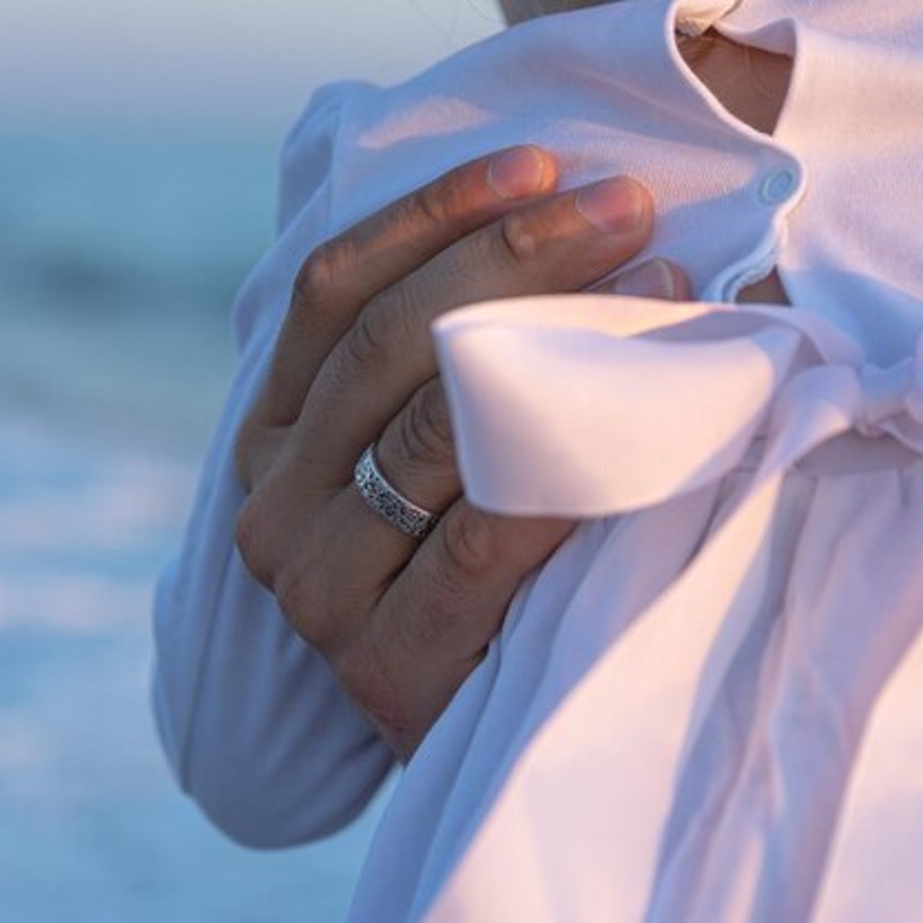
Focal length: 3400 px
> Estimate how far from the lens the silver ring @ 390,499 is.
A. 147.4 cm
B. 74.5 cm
B. 74.5 cm
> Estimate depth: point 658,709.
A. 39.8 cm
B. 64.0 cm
B. 64.0 cm
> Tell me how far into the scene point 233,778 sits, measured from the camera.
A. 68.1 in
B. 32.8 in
B. 32.8 in
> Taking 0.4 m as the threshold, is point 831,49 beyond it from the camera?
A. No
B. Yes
B. Yes
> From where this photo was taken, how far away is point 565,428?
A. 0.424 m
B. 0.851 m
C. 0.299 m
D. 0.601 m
D. 0.601 m
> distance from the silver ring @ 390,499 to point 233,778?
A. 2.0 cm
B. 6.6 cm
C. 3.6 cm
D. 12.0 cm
D. 12.0 cm
